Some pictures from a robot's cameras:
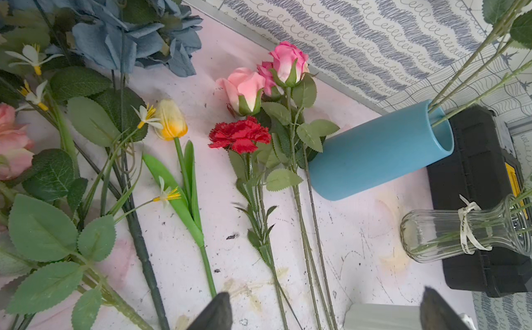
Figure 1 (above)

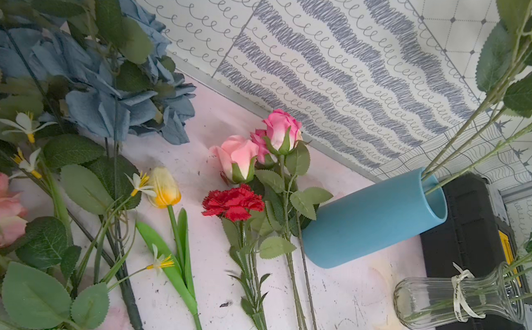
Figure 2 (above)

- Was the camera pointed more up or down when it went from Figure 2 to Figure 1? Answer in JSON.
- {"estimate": "down"}
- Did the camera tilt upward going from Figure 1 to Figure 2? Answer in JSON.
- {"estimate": "yes"}
